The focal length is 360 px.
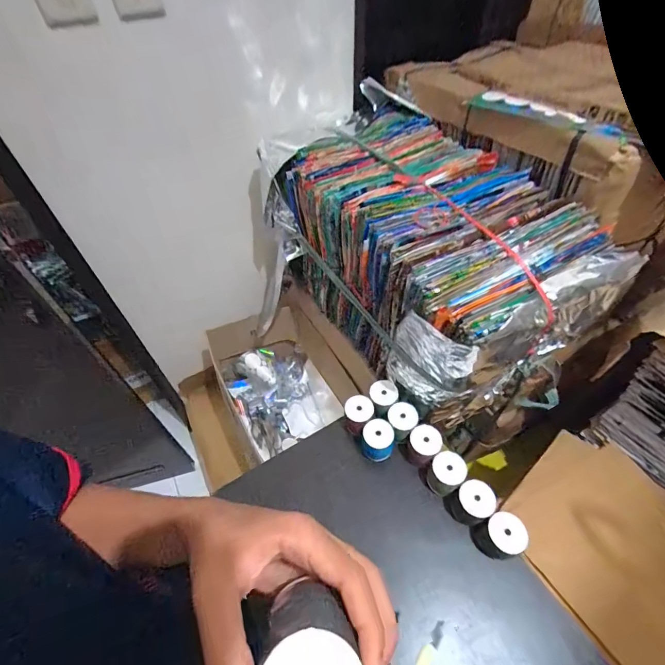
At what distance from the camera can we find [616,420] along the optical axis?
33.46 inches

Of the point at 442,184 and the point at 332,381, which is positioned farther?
the point at 332,381

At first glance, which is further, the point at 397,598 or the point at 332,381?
the point at 332,381

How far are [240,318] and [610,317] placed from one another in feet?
3.558

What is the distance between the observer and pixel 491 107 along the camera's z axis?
0.700 meters

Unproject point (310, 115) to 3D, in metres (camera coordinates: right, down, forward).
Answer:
(-0.056, -0.540, 0.886)

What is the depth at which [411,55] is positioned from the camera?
0.960 m

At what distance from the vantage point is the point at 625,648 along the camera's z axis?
22.86 inches

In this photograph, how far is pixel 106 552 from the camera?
0.286m

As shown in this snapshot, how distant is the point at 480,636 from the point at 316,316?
829 millimetres

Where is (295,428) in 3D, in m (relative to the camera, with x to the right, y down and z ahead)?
(-0.109, 0.281, 1.042)

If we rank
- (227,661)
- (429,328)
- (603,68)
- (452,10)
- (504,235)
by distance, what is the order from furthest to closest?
(452,10)
(603,68)
(504,235)
(429,328)
(227,661)

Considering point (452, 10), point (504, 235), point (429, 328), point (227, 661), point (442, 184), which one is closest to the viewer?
point (227, 661)

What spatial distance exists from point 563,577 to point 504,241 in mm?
623

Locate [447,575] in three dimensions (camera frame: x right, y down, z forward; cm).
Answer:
(18.5, 39.3, 57.6)

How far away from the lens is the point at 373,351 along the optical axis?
771 millimetres

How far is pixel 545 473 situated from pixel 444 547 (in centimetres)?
34.1

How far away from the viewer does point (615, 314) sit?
101.7 cm

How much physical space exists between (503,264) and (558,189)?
253mm

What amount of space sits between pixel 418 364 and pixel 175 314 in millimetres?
746

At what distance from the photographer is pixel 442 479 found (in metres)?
0.599

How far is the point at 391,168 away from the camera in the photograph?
71.2 cm
